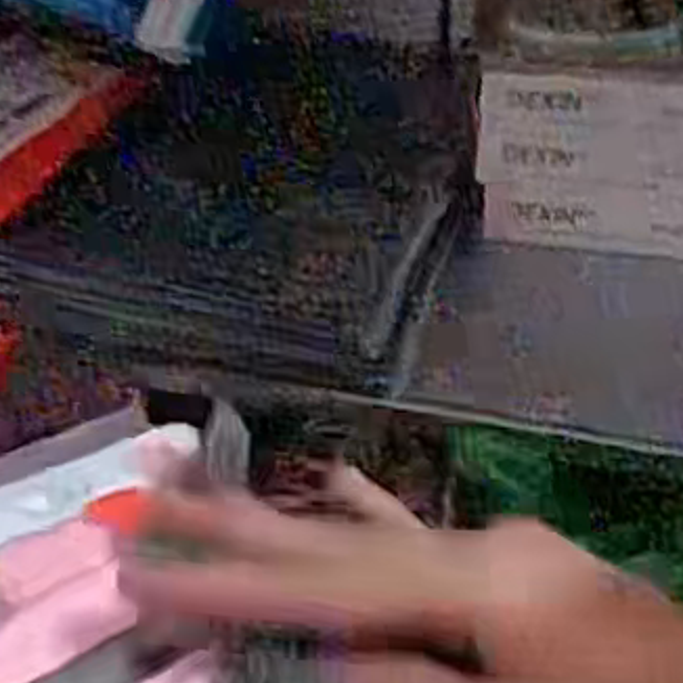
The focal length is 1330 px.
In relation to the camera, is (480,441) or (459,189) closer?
(480,441)

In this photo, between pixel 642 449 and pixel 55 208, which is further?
pixel 55 208

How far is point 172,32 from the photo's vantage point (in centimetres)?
81.0

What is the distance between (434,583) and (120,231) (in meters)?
0.511

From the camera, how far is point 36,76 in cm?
76.3

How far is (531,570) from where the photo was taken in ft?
0.931

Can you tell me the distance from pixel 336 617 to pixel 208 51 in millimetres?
575

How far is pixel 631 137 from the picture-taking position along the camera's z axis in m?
0.761

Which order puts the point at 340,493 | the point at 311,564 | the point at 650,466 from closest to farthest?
the point at 311,564 → the point at 340,493 → the point at 650,466

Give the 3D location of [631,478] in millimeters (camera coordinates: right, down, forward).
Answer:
(146, 69, 672)

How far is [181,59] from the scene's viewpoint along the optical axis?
806 millimetres

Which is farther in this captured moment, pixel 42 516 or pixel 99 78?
pixel 99 78

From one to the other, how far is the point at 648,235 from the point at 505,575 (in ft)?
1.816

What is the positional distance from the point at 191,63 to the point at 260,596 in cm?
56.2

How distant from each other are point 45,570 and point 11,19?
52.5cm

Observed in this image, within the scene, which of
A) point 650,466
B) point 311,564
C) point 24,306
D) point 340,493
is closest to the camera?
point 311,564

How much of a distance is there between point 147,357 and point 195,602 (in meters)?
0.460

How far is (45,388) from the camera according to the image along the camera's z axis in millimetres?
738

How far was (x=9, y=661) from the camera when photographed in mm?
304

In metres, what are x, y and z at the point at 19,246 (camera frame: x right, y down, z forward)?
(-0.177, -0.052, 0.733)

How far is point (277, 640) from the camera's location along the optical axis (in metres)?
0.292

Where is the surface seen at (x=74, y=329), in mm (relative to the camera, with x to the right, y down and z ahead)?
(-148, -6, 741)

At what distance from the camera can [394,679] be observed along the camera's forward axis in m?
0.280
